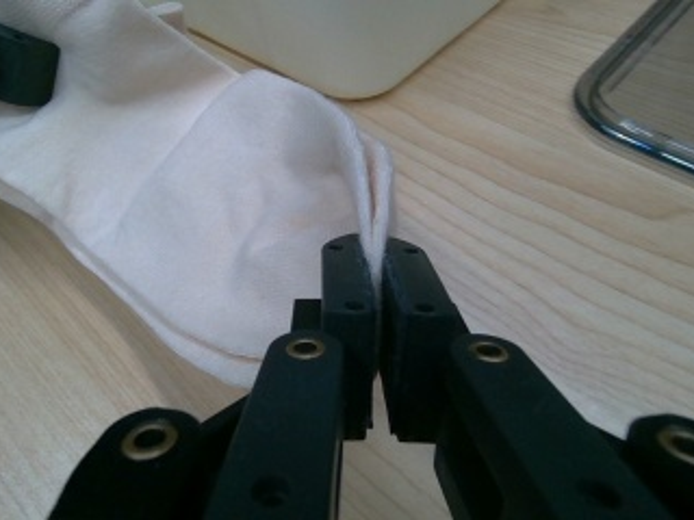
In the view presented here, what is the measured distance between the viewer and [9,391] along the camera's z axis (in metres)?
0.142

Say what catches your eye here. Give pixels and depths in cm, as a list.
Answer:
- sock (198,185): 15.5 cm

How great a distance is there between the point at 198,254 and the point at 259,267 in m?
0.021

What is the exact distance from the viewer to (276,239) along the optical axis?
0.440ft

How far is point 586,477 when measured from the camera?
0.049 m

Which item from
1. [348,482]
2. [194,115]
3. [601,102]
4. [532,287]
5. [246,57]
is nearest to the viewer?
[348,482]

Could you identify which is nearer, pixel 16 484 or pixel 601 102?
pixel 16 484

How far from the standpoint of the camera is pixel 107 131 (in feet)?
0.538

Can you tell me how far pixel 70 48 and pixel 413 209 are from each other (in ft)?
0.426

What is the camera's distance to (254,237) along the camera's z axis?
0.136 metres

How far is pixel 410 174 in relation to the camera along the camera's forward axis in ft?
0.602

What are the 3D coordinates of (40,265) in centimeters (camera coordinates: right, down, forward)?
(-11.3, 0.2, 16.9)

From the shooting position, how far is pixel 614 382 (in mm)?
133

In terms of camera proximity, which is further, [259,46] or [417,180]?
[259,46]

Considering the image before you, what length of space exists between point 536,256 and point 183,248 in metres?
0.114

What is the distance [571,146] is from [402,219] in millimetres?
76

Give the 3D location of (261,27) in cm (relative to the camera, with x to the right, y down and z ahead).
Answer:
(-3.8, -10.2, 20.4)

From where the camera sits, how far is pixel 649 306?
0.479 feet
